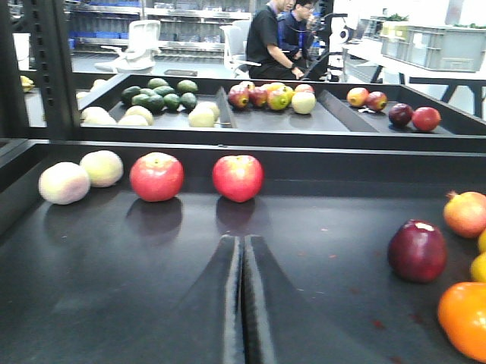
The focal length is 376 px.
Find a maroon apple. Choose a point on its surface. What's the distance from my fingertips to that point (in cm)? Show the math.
Where the fingertips would meet: at (241, 264), depth ≈ 12.0 cm
Maroon apple: at (417, 251), depth ≈ 50.8 cm
Forward = object depth - fingertip depth = 50.8 - 12.0 = 38.8 cm
Right of the fingertips ≈ 23.6 cm
Down from the fingertips ≈ 7.8 cm
Straight-line distance = √(forward² + right² + down²) = √(38.8² + 23.6² + 7.8²) = 46.1 cm
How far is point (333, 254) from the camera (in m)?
0.60
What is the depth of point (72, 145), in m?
0.81
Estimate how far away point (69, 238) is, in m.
0.60
